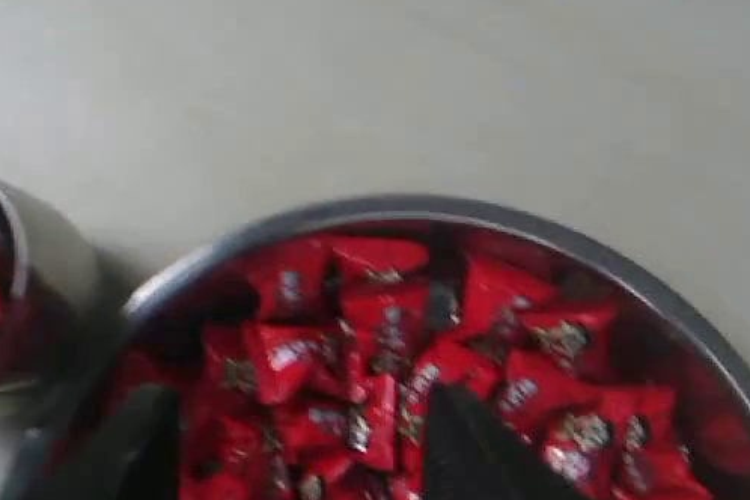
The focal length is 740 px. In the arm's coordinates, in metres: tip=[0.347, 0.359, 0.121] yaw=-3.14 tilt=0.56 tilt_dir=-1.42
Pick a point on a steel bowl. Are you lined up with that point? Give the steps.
Steel bowl: at (429, 205)
Spot straight below the gripper: (328, 412)
Error right in the picture ≈ 0.030 m
Error up in the picture ≈ 0.061 m
Picture right, in the arm's axes = (cos(yaw), sin(yaw)) = (cos(-3.14), sin(-3.14)) = (-1.000, -0.002)
Picture up, in the arm's axes = (-sin(yaw), cos(yaw)) = (0.002, -1.000)
Move = error right * picture right + error up * picture up = 0.030 * (-1.000, -0.002) + 0.061 * (0.002, -1.000) = (-0.030, -0.061) m
Target = tip + move = (0.347, 0.359) + (-0.030, -0.061) = (0.317, 0.298) m
Length of the move = sqrt((-0.030)^2 + (-0.061)^2) = 0.068 m
Lined up (within 0.02 m)? 0.068 >= 0.02, so no
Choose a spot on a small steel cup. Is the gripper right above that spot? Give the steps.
Small steel cup: at (54, 256)
Spot straight below the gripper: (328, 412)
Error right in the picture ≈ -0.075 m
Error up in the picture ≈ 0.041 m
Picture right, in the arm's axes = (cos(yaw), sin(yaw)) = (cos(-3.14), sin(-3.14)) = (-1.000, -0.002)
Picture up, in the arm's axes = (-sin(yaw), cos(yaw)) = (0.002, -1.000)
Move = error right * picture right + error up * picture up = -0.075 * (-1.000, -0.002) + 0.041 * (0.002, -1.000) = (0.075, -0.041) m
Target = tip + move = (0.347, 0.359) + (0.075, -0.041) = (0.422, 0.318) m
Length of the move = sqrt(0.075^2 + (-0.041)^2) = 0.085 m
Lined up (within 0.02 m)? 0.085 >= 0.02, so no
